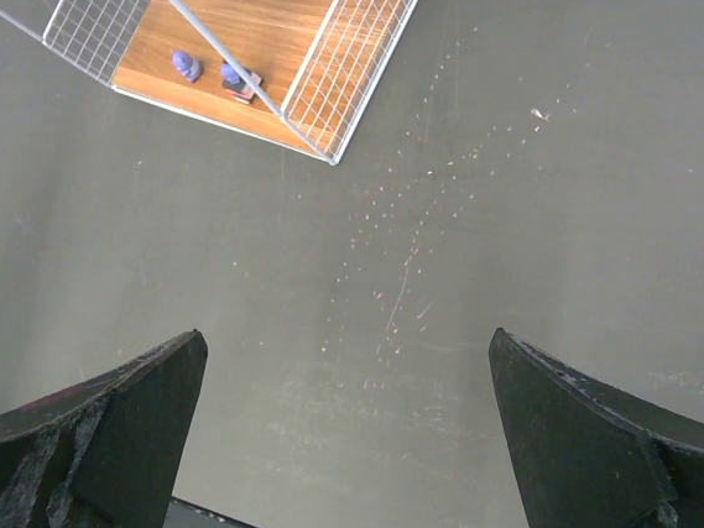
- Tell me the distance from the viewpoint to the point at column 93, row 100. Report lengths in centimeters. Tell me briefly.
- 53.7 centimeters or so.
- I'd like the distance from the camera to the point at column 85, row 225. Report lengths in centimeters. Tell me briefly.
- About 49.7 centimeters.
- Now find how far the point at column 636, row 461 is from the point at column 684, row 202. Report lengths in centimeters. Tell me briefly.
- About 26.4 centimeters, straight-line.
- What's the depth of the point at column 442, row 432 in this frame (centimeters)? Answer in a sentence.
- The point at column 442, row 432 sits about 30.7 centimeters away.
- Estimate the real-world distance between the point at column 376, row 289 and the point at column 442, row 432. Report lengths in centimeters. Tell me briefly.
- Around 10.6 centimeters, point to point.
